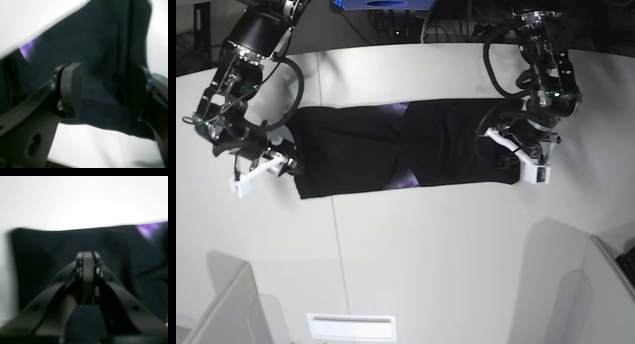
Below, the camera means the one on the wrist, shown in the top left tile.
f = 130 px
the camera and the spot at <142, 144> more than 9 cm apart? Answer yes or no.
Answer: yes
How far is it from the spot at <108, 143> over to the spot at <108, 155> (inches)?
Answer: ~1.1 in
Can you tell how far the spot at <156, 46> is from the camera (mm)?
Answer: ~161 mm
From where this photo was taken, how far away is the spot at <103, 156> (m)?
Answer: ~0.253 m
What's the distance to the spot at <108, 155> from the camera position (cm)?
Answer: ~24.4 cm
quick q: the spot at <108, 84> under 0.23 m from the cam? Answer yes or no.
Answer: yes
